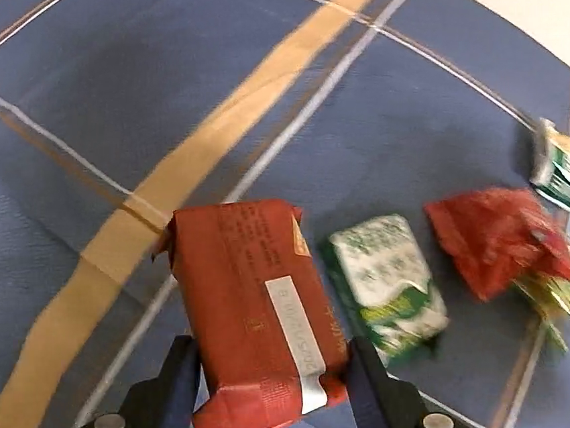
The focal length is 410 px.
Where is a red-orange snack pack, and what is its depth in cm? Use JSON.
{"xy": [261, 311], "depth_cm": 11.8}
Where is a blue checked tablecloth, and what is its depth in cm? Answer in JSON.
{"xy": [36, 157], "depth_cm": 21.0}
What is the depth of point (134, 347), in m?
0.18
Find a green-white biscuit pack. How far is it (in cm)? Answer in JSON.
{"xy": [388, 284], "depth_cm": 18.3}
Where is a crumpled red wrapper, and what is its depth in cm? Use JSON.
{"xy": [492, 237], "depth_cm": 19.2}
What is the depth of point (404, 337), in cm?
17.4
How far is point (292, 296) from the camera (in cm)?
12.2
